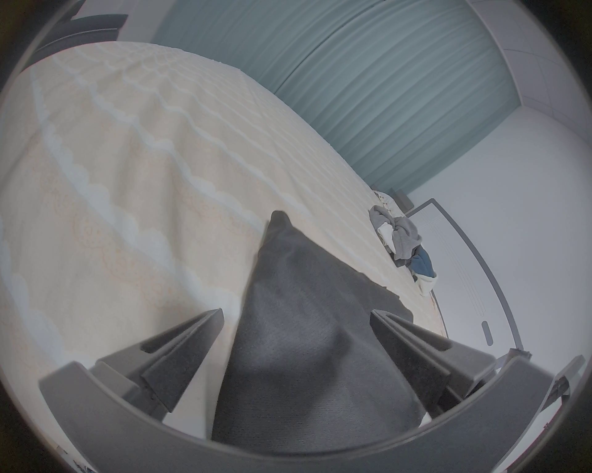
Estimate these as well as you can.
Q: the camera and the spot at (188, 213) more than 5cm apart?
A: yes
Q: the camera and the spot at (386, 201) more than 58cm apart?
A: yes
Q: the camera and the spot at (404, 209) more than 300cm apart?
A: no
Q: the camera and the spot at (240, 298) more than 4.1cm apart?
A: yes
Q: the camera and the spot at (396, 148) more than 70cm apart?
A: yes
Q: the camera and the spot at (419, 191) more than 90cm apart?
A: yes
